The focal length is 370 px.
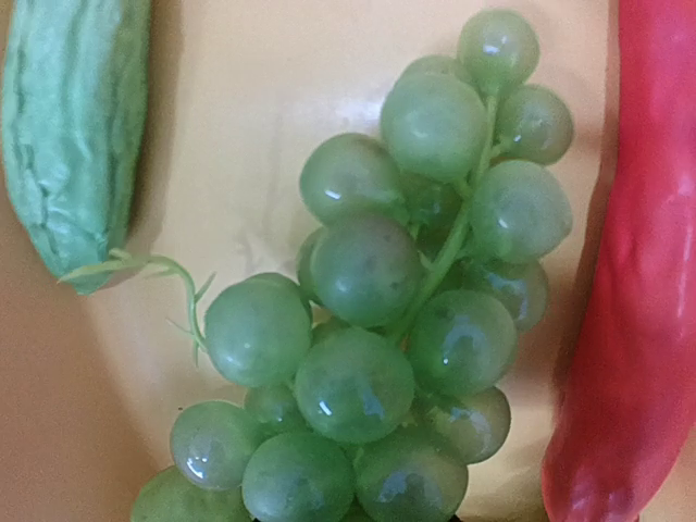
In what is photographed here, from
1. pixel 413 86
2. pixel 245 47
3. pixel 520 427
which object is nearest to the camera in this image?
pixel 413 86

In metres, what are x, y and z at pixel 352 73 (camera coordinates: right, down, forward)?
(0.001, -0.045, 0.083)

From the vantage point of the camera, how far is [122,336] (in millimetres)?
112

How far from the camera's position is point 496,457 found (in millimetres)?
112

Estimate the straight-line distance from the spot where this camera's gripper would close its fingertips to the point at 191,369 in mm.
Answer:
61

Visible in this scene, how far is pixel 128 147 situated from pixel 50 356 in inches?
2.74

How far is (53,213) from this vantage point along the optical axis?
6.8 centimetres

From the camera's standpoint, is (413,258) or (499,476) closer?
(413,258)

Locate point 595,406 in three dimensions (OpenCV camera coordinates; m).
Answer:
(0.059, 0.036, 0.071)

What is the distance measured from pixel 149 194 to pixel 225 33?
0.05 m

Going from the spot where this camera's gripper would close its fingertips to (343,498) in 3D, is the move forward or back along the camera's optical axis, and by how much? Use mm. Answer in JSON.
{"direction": "back", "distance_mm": 34}

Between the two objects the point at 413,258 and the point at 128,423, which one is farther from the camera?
the point at 128,423

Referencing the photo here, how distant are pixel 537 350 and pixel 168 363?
12.1 centimetres

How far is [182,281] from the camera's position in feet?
0.35

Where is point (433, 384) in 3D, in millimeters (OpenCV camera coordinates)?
(16, 24, 66)

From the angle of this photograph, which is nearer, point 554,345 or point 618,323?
point 618,323

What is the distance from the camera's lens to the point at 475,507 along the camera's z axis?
12.1 cm

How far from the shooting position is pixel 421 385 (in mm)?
69

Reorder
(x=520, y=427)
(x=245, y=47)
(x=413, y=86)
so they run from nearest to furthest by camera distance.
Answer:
1. (x=413, y=86)
2. (x=245, y=47)
3. (x=520, y=427)

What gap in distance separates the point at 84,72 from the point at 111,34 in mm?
11

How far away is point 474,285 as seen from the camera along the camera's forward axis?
0.07 meters

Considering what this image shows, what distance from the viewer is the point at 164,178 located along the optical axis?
0.10m

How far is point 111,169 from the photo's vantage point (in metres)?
0.07

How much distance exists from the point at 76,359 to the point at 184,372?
0.127 ft

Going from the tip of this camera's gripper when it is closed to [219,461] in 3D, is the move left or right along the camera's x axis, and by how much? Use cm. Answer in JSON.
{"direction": "left", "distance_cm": 2.7}

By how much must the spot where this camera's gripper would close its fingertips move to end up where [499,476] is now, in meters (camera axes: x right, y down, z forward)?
(0.055, 0.029, 0.021)
